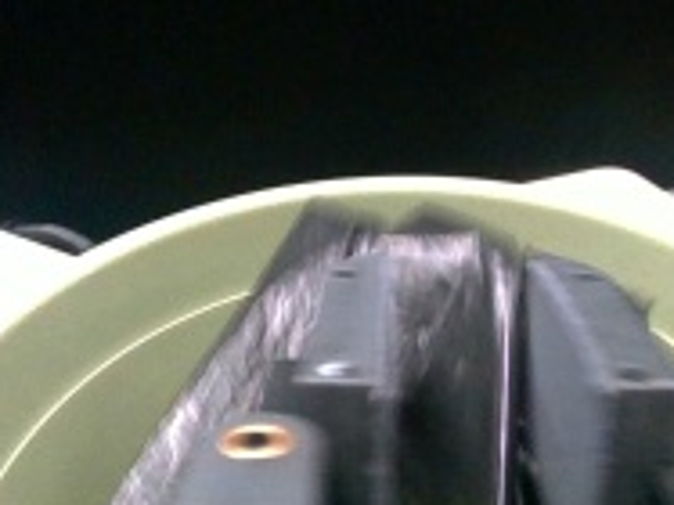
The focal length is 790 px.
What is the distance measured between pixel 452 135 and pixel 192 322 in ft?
3.831

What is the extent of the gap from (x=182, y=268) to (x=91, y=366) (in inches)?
1.50

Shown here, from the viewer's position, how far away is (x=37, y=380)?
0.208 meters

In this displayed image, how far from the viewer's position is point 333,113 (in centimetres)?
128.1

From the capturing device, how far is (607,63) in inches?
54.55

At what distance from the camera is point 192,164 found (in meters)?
1.256

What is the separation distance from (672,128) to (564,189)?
3.170 ft

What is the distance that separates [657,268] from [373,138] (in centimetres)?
111.9

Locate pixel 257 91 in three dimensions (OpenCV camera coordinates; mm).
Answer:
(-121, -248, 1225)

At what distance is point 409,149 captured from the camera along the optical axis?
4.454ft

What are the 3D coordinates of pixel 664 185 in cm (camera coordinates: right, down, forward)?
(67.6, -13.8, 157.7)

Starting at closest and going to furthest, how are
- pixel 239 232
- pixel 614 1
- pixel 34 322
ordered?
pixel 34 322
pixel 239 232
pixel 614 1

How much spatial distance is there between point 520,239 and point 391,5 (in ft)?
3.407

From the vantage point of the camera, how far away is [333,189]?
0.847ft

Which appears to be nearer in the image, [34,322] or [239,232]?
[34,322]

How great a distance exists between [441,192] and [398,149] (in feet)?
3.643

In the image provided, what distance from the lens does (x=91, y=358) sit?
224 millimetres

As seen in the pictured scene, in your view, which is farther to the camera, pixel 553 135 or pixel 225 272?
pixel 553 135

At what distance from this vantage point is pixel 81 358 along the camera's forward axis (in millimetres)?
221

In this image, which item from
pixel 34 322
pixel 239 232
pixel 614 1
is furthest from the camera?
pixel 614 1

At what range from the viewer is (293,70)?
122.5 cm

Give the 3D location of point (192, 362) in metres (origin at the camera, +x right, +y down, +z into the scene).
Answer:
(-0.045, 0.034, 0.248)
